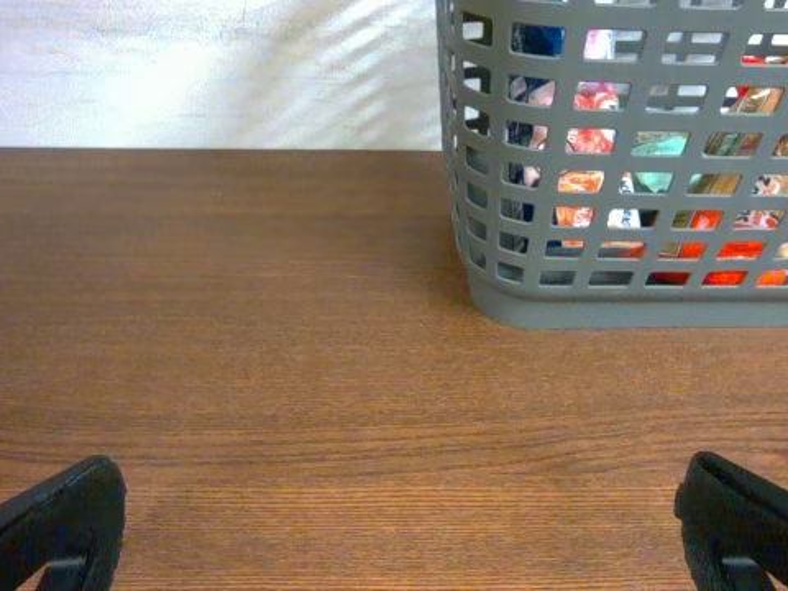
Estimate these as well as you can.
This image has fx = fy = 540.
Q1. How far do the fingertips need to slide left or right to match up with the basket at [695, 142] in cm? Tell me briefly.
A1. 13.6 centimetres to the right, approximately.

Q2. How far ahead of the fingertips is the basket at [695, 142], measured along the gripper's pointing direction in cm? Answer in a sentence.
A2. It's 20.0 centimetres.

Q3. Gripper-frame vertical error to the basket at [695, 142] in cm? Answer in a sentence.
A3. It's 2.6 centimetres up.

